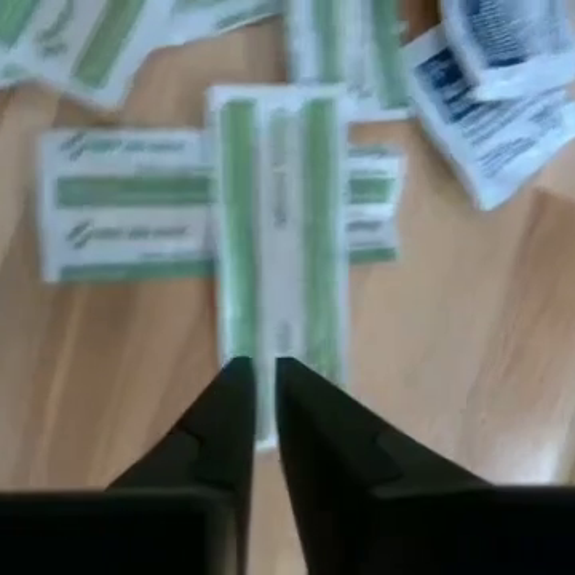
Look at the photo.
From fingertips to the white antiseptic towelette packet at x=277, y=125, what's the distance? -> I estimate 2.5 inches.
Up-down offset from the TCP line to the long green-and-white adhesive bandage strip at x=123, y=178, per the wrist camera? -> Target offset 1.5 inches up.
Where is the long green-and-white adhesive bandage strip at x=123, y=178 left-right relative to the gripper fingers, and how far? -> 1.3 inches to the left to line up with the long green-and-white adhesive bandage strip at x=123, y=178.
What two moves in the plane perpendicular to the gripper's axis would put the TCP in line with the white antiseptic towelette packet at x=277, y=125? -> In the end effector's frame, pointing the fingers straight at the white antiseptic towelette packet at x=277, y=125 calls for a shift of 0.2 inches to the right and 1.9 inches up.
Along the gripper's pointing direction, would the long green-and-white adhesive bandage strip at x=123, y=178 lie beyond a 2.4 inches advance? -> No.
